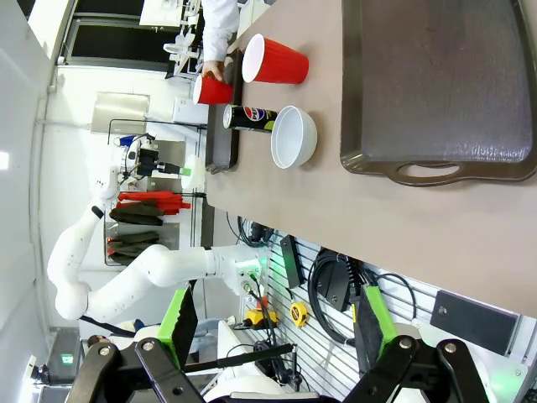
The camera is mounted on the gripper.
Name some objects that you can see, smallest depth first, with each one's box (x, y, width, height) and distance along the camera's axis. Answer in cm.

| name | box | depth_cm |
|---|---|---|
| black tray | [341, 0, 196, 186] | 30.2 |
| white bowl | [271, 106, 46, 63] | 57.9 |
| black soda can | [223, 105, 55, 28] | 60.7 |
| yellow tape measure | [290, 302, 17, 25] | 80.6 |
| black tray | [206, 50, 37, 125] | 94.8 |

